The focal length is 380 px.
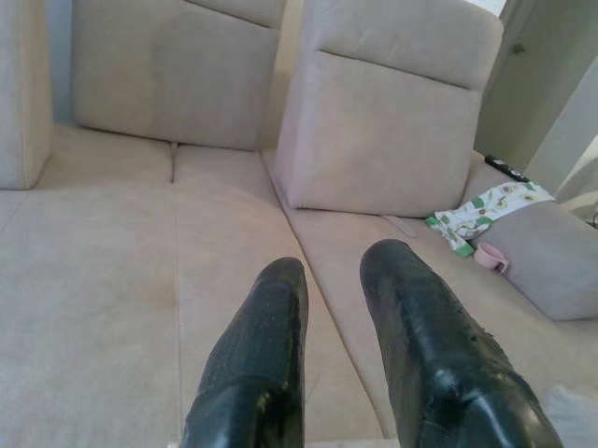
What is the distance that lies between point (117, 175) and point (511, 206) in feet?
3.52

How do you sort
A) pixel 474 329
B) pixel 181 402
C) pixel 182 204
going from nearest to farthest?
1. pixel 474 329
2. pixel 181 402
3. pixel 182 204

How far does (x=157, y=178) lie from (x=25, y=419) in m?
0.63

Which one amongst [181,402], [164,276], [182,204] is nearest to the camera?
[181,402]

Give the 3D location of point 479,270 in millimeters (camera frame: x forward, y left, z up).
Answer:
(998, -488, -118)

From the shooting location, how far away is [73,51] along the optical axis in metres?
0.98

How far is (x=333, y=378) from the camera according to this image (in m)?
0.59

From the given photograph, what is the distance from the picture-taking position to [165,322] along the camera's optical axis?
0.59 meters

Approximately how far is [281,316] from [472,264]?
1059 mm

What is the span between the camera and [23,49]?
0.69 metres

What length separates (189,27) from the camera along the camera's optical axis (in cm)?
104.5

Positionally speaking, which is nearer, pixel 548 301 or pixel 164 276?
pixel 164 276

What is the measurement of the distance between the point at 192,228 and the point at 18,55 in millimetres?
455

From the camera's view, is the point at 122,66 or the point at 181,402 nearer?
the point at 181,402

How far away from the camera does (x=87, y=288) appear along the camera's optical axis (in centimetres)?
59.6

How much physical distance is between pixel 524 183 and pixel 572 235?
0.23m

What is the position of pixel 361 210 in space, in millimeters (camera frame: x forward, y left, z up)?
(1068, -179, 45)

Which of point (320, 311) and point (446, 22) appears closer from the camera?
point (320, 311)

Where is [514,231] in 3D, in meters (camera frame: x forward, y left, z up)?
(1.022, -0.598, -0.015)

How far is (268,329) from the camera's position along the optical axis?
0.07m

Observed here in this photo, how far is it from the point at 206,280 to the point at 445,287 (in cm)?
65.6

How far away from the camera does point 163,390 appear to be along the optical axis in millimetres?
498

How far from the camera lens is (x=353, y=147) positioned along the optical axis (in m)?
0.99
